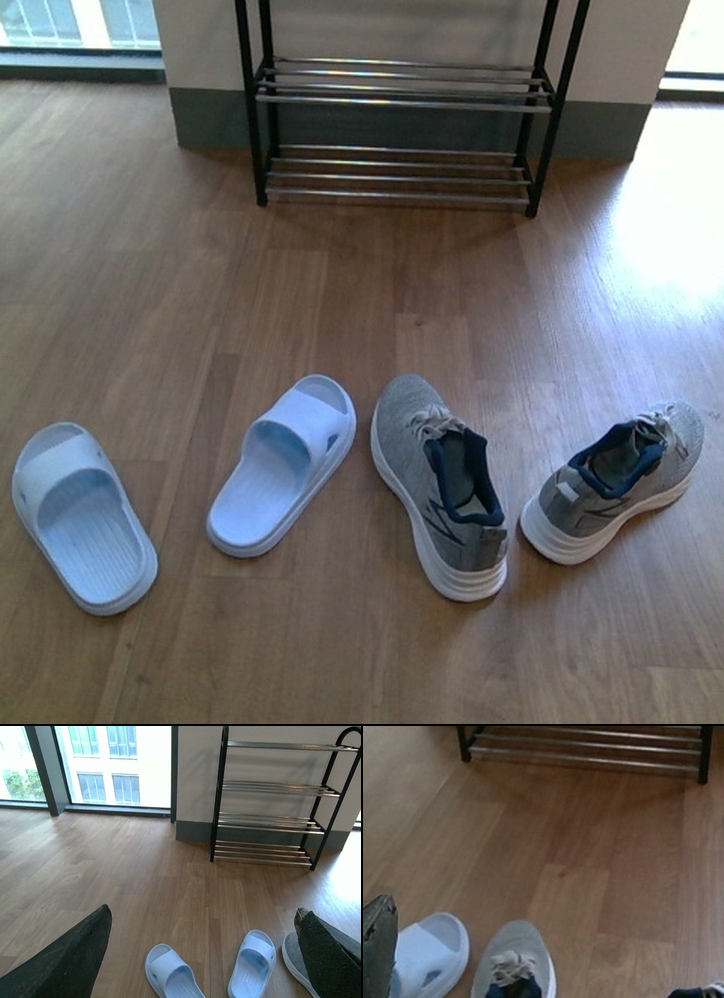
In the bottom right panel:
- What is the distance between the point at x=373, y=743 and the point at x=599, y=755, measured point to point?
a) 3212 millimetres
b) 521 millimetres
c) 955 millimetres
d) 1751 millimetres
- b) 521 millimetres
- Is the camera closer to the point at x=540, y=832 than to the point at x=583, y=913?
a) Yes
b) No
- b) No
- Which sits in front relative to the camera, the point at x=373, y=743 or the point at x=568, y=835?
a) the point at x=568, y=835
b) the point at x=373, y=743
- a) the point at x=568, y=835
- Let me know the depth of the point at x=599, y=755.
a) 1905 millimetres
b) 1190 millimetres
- b) 1190 millimetres
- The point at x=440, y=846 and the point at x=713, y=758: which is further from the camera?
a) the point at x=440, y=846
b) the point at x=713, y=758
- b) the point at x=713, y=758
